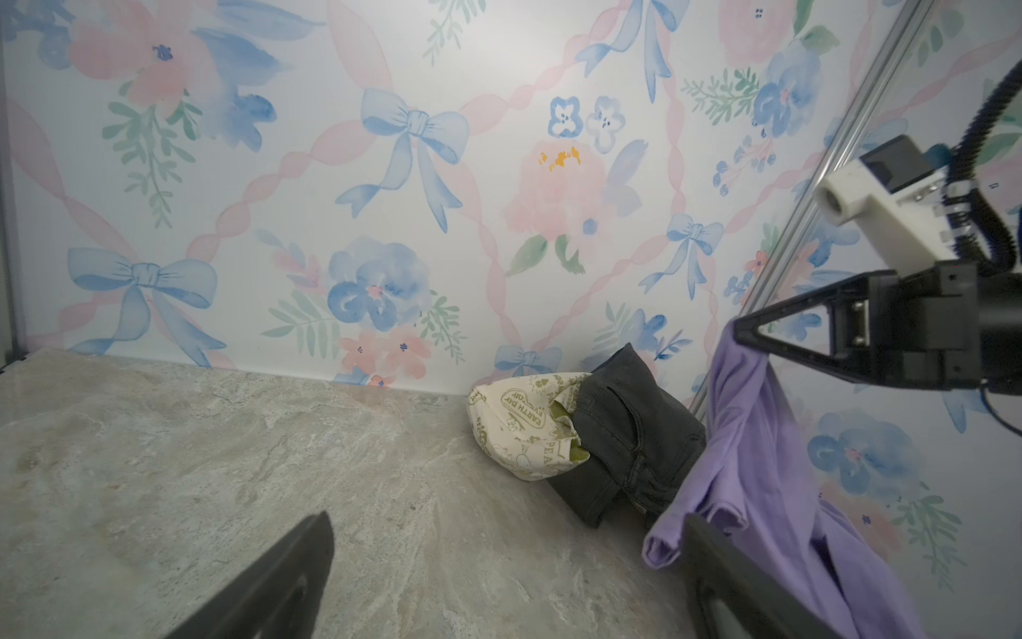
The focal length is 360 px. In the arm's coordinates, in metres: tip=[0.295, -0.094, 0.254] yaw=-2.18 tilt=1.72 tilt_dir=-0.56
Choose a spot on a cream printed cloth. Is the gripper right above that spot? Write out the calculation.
Cream printed cloth: at (519, 426)
Spot straight below the gripper: below the picture
Offset right in the picture ~ 0.092 m
Offset up in the picture ~ 0.375 m
Picture right, in the arm's axes = (cos(yaw), sin(yaw)) = (cos(-2.18), sin(-2.18)) = (-0.572, -0.820)
Picture up, in the arm's axes = (-sin(yaw), cos(yaw)) = (0.820, -0.572)
Move = offset right * picture right + offset up * picture up = 0.092 * (-0.572, -0.820) + 0.375 * (0.820, -0.572) = (0.255, -0.290) m
Target = tip + move = (0.295, -0.094) + (0.255, -0.290) = (0.550, -0.384) m
Length of the move = sqrt(0.255**2 + (-0.290)**2) = 0.386 m
Lined up (within 0.02 m)? 0.386 >= 0.02, so no
